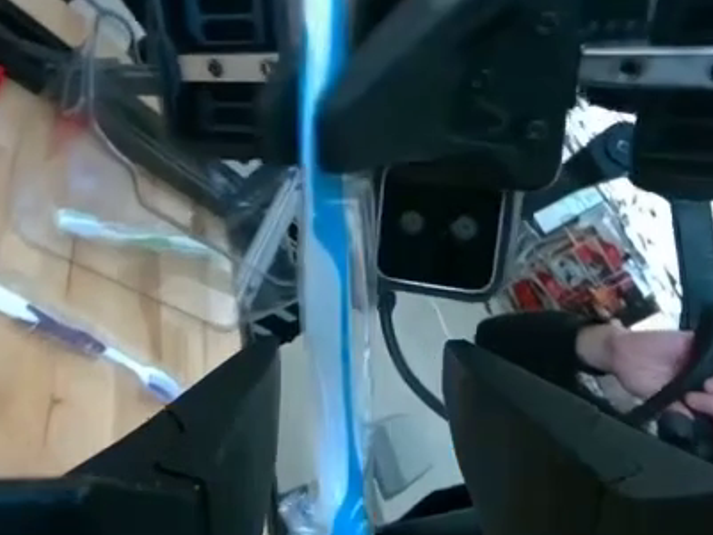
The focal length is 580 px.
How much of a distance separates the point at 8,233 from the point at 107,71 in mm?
168

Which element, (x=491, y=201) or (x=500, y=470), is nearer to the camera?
(x=500, y=470)

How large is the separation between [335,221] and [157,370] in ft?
1.123

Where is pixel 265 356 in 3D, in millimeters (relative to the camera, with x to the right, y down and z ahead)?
(-15, 15, 95)

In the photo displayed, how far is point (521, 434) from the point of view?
0.076m

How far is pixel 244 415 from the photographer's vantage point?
74 millimetres

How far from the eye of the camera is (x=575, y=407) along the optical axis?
79 millimetres

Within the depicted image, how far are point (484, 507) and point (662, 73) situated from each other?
11.5cm

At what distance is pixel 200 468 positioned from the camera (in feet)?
0.197

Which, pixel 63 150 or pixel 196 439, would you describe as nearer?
pixel 196 439

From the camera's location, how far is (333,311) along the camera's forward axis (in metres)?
0.106

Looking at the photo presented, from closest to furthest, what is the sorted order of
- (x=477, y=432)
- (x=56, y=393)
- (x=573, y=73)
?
(x=477, y=432)
(x=573, y=73)
(x=56, y=393)

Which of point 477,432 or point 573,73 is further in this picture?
point 573,73

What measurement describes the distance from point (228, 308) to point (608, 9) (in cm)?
44.2

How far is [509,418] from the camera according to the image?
0.259 feet

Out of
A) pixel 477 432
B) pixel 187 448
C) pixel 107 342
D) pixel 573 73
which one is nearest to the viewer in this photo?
pixel 187 448

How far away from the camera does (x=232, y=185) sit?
0.608 m

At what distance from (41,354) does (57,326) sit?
0.022 m

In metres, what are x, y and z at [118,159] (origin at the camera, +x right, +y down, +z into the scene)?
(-0.215, -0.098, 0.501)

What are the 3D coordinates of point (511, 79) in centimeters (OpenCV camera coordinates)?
(3.7, -4.6, 14.1)

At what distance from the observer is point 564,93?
0.141m

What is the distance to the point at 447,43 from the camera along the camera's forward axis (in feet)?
0.381

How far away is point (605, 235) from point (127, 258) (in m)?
3.032
